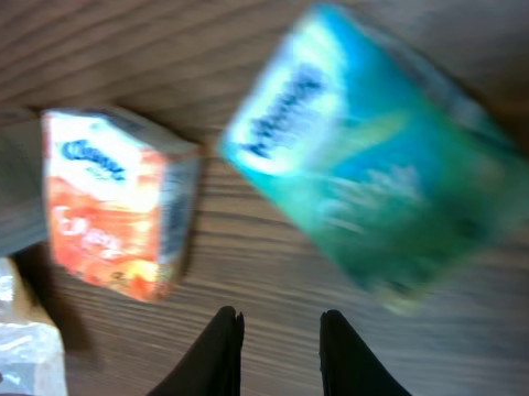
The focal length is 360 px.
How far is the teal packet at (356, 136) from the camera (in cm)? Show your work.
Actual size ≈ 7.1 cm
Edges: (274, 57), (477, 251)
Size in pixels = √((477 - 274)² + (251 - 57)²) = 281 px
Distance = focal length × actual size / size in pixels = 360 × 7.1 / 281 = 9.1 cm
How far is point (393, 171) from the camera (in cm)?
8.7
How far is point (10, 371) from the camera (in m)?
0.235
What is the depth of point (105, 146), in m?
0.125
